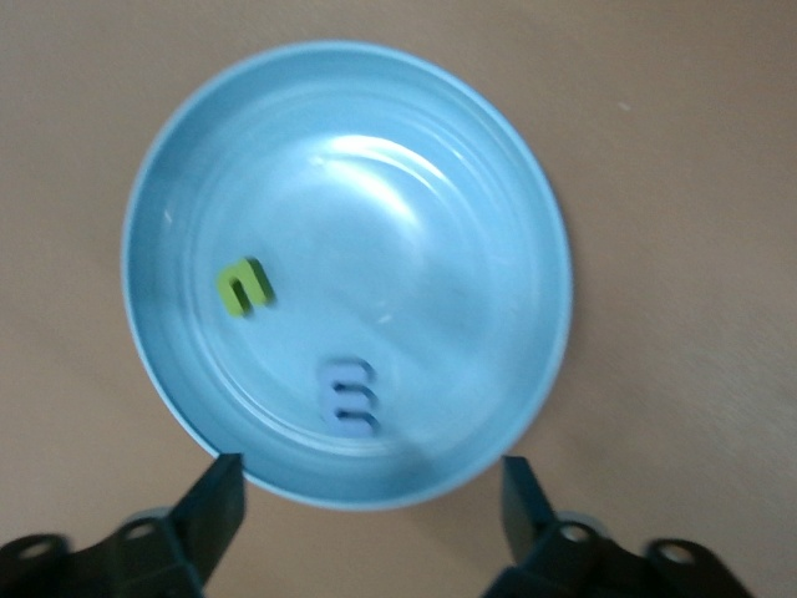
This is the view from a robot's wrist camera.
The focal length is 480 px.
Laterally, the green letter at (244, 285) lies away from the gripper tips by 65 millimeters to the left.
The arm's lateral step to align the jaws with the pale blue letter at (345, 395) is 17 millimeters to the left.
To reach the blue plate at (523, 224), the hand has to go right.
Measured along the approach axis, the fingertips are short of the pale blue letter at (345, 395) by 67 millimeters.
Ignoring sideways offset, the green letter at (244, 285) is ahead of the fingertips along the gripper's axis by 70 millimeters.
